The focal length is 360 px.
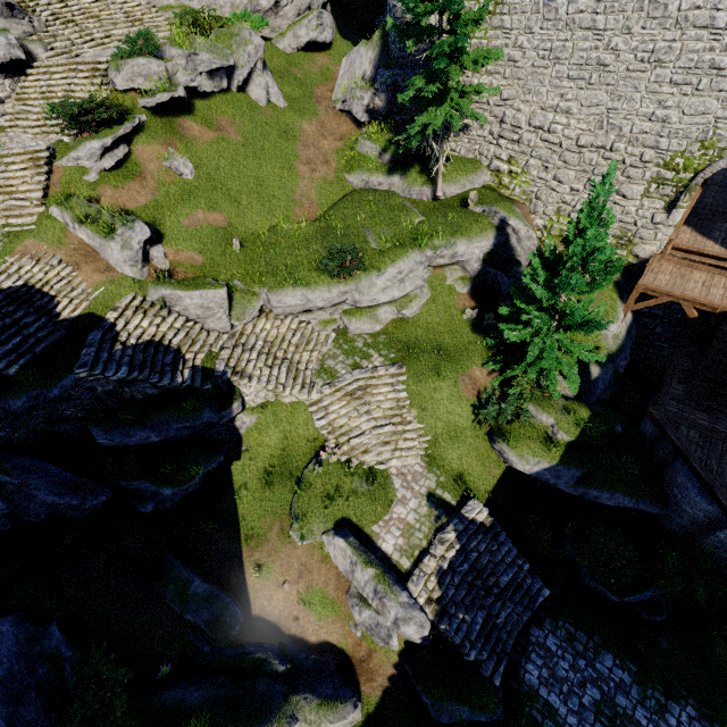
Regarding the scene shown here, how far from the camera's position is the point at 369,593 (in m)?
11.4

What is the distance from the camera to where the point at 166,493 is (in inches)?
516

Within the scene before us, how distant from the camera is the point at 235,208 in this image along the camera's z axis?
1705 centimetres

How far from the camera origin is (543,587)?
1295 cm

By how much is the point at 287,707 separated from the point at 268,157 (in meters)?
22.0

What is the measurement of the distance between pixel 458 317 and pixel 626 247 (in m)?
8.52

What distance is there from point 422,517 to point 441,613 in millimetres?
2905

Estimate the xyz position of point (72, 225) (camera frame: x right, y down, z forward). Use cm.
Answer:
(-1111, -526, 1386)

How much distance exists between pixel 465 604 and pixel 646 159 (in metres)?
18.2

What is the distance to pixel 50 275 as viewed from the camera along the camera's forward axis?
1338cm

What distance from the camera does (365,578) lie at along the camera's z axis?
11383 millimetres

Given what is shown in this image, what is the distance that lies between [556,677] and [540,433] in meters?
7.74

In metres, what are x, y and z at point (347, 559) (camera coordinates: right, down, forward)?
(-0.54, 6.44, 11.94)

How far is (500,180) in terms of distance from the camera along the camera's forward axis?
1792cm

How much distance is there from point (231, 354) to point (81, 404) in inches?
204

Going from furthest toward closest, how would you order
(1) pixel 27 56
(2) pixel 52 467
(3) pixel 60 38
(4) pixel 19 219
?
1. (3) pixel 60 38
2. (1) pixel 27 56
3. (4) pixel 19 219
4. (2) pixel 52 467

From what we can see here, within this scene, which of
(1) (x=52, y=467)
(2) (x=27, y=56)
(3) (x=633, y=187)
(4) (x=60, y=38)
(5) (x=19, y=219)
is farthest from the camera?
(4) (x=60, y=38)

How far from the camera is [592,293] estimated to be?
1248 cm

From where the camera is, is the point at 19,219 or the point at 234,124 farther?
the point at 234,124

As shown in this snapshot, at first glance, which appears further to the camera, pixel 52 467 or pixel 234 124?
pixel 234 124

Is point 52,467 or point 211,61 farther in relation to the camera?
point 211,61

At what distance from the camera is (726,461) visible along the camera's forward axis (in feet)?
39.7

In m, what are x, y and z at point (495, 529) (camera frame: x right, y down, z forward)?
(4.74, 5.97, 13.03)
